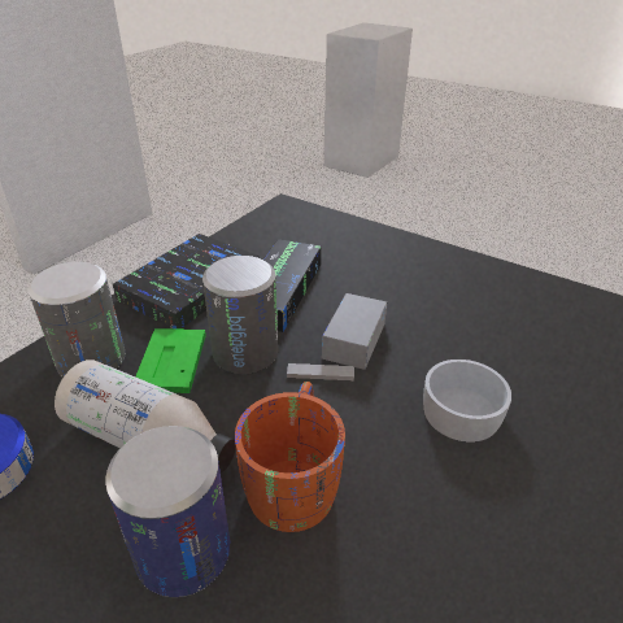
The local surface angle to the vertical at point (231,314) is 0 deg.
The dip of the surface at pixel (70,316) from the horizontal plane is 90 deg.
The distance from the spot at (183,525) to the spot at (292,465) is 16 cm.
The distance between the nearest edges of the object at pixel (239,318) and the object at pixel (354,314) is 5 cm.
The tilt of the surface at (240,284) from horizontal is 1 deg.
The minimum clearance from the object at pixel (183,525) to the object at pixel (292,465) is 2 cm.
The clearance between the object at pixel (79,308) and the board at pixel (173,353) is 2 cm.
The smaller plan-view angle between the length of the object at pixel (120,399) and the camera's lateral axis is 26 deg.
